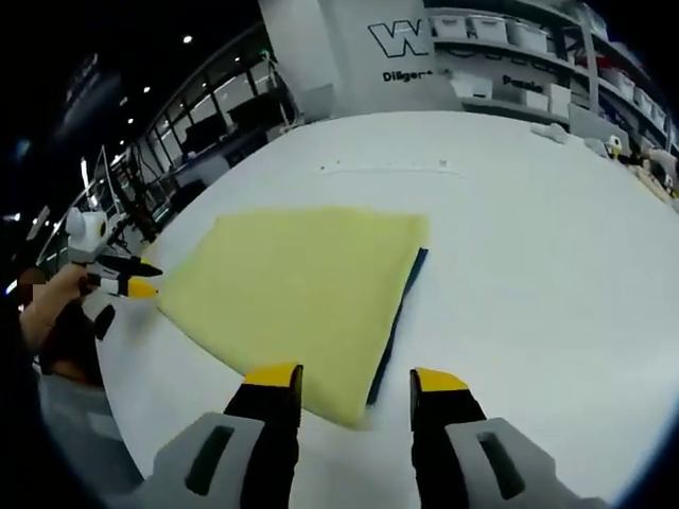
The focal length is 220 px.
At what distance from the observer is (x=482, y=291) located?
0.534 feet

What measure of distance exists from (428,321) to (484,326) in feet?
0.146

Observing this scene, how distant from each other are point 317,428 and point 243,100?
4188 mm

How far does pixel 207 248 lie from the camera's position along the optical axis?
1.003 ft

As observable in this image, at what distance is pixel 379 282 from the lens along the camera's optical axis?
0.622ft

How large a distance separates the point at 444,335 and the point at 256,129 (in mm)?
2491

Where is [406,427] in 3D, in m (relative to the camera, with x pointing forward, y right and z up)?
(0.110, 0.034, -0.101)

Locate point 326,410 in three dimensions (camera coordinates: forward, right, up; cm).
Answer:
(12.7, -1.7, -9.8)

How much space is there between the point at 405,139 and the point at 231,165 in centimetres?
193.9

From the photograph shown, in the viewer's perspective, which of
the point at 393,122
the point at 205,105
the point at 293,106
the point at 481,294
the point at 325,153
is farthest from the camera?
the point at 205,105

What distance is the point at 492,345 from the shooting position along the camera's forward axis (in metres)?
0.130

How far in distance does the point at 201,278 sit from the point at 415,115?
826mm

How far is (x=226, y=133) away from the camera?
87.79 inches

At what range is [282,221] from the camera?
29.7cm

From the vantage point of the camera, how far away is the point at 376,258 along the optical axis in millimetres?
210

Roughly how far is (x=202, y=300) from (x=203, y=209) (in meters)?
0.361

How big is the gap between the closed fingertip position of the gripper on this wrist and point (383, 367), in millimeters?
24

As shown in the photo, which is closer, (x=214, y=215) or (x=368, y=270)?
(x=368, y=270)

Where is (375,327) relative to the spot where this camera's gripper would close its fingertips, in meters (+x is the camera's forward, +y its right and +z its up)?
(0.037, 0.006, 0.009)

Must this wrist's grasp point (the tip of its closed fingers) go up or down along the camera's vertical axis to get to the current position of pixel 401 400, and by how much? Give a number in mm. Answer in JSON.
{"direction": "down", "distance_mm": 32}

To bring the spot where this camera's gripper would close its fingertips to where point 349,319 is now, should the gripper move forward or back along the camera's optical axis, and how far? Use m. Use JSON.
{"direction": "forward", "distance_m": 0.046}

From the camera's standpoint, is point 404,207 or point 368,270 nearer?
point 368,270

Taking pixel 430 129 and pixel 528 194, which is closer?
pixel 528 194

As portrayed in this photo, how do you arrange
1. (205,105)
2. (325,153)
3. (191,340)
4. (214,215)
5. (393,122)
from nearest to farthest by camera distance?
(191,340) → (214,215) → (325,153) → (393,122) → (205,105)

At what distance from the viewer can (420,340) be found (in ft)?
0.491

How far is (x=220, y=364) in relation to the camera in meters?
0.166

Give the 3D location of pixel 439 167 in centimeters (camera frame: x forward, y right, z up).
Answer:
(32.4, 14.5, 16.2)
